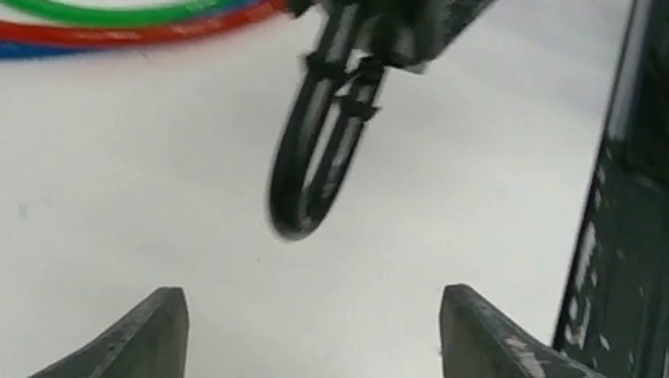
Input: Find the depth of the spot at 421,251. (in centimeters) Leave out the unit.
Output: 42
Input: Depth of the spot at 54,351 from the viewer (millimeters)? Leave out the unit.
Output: 361
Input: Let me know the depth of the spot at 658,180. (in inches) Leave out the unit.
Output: 18
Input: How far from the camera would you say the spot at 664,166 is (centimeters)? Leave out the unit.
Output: 47
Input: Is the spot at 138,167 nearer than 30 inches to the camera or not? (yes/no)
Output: Yes
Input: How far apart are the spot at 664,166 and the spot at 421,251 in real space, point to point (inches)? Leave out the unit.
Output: 7
